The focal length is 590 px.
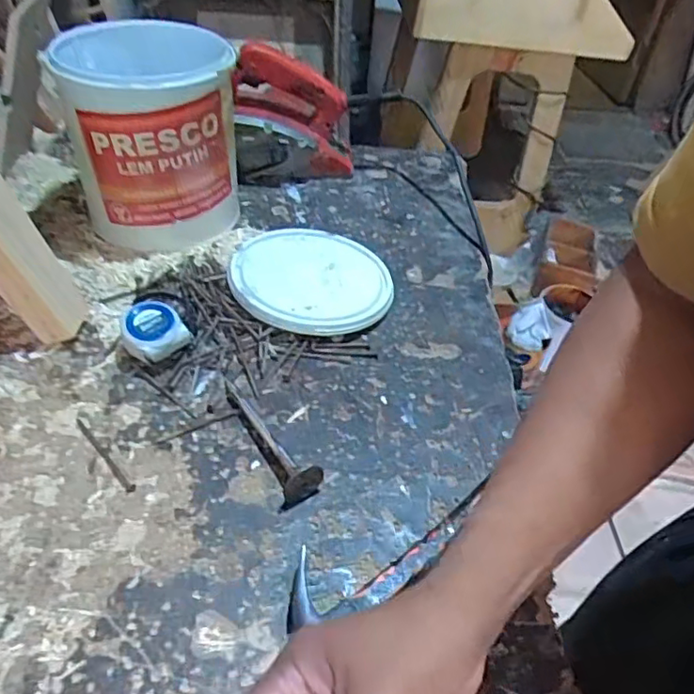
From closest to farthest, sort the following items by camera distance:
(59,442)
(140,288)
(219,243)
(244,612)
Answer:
1. (244,612)
2. (59,442)
3. (140,288)
4. (219,243)

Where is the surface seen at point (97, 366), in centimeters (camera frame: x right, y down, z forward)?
(-22.8, 1.8, 54.0)

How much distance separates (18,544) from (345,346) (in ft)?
1.037

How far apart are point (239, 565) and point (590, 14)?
5.312 ft

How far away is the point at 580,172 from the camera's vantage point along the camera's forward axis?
266.1 centimetres

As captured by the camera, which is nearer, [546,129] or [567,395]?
[567,395]

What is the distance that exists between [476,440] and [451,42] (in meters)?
1.313

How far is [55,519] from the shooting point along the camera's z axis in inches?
17.01

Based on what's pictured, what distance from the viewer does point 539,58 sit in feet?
5.269

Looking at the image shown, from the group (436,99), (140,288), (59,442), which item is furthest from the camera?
(436,99)

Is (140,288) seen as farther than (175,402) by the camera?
Yes

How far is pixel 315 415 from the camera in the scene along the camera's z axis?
20.37 inches

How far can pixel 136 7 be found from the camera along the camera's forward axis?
1.584m

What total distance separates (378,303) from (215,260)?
18.9 cm

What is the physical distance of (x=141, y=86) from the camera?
0.534 metres

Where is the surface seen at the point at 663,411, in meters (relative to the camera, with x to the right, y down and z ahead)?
(0.176, 0.036, 0.329)

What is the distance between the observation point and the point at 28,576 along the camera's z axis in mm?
402

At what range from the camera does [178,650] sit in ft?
1.239

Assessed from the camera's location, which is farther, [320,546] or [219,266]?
[219,266]

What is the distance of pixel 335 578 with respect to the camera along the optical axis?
418 mm

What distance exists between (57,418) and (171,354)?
10.8 centimetres

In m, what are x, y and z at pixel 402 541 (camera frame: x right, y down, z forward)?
(0.041, 0.145, 0.440)

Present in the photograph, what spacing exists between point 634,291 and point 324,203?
1.624 ft
